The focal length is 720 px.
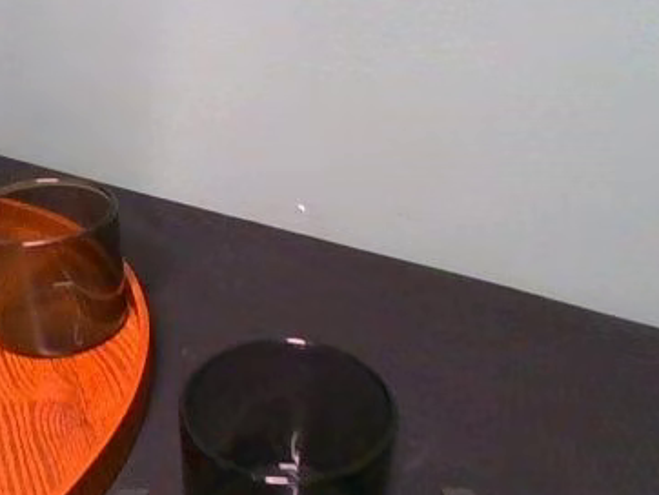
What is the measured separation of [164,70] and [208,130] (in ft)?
0.149

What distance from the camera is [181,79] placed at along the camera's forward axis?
1.451 ft

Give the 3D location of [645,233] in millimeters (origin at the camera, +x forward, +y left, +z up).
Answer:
(363, -153, 6)

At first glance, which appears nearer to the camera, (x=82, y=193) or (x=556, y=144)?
(x=82, y=193)

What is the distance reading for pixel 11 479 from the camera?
0.245 metres

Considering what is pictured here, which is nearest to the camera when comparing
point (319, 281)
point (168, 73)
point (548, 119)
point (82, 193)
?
point (82, 193)

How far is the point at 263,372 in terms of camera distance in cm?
24.0

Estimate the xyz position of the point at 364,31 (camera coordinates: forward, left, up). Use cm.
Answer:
(38.3, -1.8, 11.2)

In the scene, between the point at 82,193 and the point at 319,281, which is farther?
the point at 319,281

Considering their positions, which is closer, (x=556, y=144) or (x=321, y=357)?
(x=321, y=357)

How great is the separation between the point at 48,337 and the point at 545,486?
211 millimetres

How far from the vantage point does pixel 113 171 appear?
495 mm

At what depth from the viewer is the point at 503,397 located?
1.021 feet

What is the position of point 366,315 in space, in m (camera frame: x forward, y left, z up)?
(0.363, -0.018, -0.035)

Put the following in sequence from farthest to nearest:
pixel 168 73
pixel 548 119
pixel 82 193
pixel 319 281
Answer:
pixel 168 73, pixel 319 281, pixel 548 119, pixel 82 193

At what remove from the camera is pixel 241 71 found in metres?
0.423

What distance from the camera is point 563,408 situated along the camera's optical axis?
0.308m

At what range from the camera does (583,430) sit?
0.969 feet

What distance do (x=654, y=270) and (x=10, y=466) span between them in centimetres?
30.9

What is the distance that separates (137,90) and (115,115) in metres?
0.028

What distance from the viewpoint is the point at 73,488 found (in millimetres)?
229

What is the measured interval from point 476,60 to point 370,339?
14.7 centimetres

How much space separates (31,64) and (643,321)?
418 millimetres
